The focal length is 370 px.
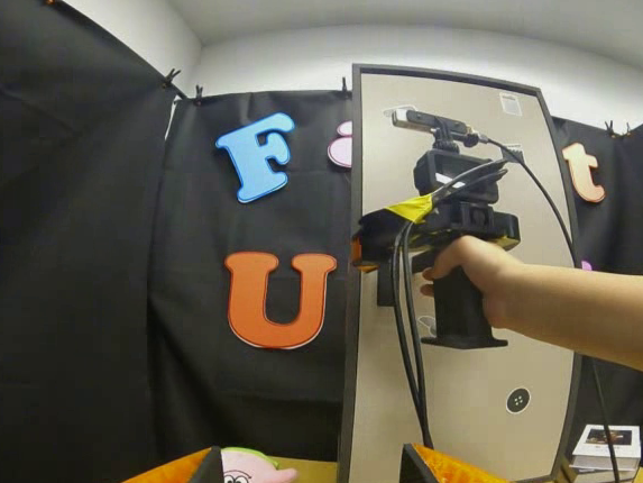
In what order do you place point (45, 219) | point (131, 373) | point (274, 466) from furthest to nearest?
point (131, 373) > point (45, 219) > point (274, 466)

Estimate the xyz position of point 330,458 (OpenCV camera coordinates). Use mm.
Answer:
(24, 650, 793)

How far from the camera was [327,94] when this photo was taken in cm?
119.7

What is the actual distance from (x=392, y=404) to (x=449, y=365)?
10.2cm

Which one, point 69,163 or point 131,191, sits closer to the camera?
point 69,163

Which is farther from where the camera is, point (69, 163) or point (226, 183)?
point (226, 183)

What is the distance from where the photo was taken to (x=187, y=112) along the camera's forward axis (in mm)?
1173

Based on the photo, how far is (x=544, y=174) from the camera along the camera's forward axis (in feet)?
1.729

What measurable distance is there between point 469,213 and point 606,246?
108.8 cm

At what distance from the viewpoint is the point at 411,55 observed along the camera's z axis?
1.690 metres

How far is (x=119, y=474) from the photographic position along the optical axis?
2.229 feet

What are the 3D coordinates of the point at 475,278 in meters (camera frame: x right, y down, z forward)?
(0.143, 0.035, 0.310)

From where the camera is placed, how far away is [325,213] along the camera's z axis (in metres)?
1.012

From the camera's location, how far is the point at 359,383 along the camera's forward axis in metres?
0.452

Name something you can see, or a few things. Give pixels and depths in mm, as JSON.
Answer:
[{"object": "tall narrow cabinet", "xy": [472, 413], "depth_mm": 425}, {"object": "pink plush toy", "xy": [248, 482], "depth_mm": 480}]

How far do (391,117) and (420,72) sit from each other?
6.28 inches

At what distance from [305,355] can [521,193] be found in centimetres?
66.7

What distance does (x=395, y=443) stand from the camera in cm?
42.1
